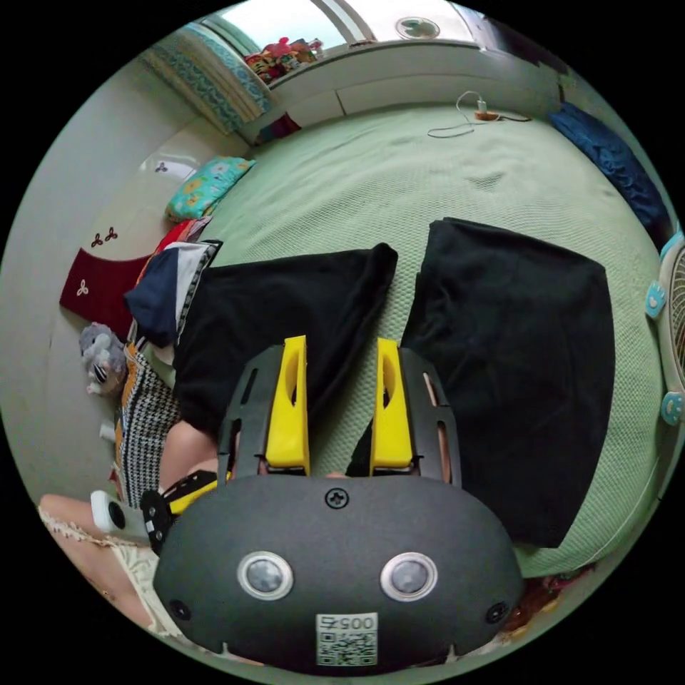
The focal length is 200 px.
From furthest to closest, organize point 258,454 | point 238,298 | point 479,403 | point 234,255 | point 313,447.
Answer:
1. point 234,255
2. point 238,298
3. point 313,447
4. point 479,403
5. point 258,454

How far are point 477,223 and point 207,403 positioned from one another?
0.503 meters

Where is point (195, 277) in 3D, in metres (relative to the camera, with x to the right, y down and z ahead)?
(-0.419, -0.187, 0.442)

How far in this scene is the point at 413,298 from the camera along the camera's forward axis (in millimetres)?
214

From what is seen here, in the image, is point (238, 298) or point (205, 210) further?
point (205, 210)

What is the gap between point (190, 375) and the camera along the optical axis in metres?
0.352

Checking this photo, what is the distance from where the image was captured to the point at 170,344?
0.418 m

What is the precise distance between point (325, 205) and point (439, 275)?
29.7cm

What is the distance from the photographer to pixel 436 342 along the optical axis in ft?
0.561

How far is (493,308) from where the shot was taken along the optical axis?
15.8 centimetres

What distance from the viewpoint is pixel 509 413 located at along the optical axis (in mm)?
131

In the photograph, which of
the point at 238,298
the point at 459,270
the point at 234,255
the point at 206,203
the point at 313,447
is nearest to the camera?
the point at 459,270

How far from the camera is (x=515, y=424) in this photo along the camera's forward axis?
0.419 feet

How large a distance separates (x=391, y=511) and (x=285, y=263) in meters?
0.346

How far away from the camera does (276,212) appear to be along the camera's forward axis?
16.24 inches

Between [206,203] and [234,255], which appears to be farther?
[206,203]

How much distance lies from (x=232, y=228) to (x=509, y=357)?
72.1 centimetres

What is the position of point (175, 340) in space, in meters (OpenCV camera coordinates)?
(-0.460, -0.012, 0.419)

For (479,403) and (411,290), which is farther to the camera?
(411,290)

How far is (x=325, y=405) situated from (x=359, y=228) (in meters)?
0.264

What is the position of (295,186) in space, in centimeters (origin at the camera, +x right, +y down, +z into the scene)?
(-13.6, -43.3, 43.3)

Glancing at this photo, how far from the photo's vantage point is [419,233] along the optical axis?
236mm

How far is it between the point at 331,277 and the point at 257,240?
0.281 m
